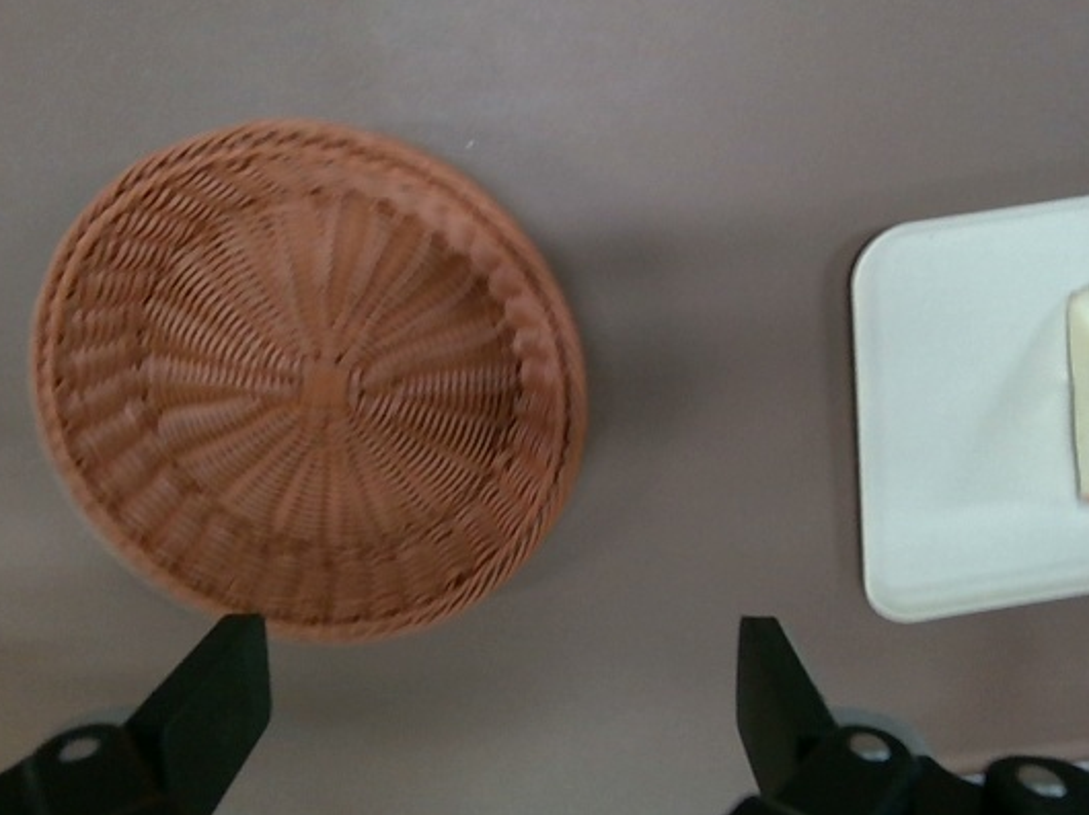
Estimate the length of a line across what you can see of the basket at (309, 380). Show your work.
Actual size ≈ 28.9 cm
Edges: (44, 290), (577, 467)
Apparent size = √((577 − 44)² + (467 − 290)²) = 562 px
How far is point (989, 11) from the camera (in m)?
0.433
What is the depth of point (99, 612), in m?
0.517
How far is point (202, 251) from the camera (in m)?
0.442
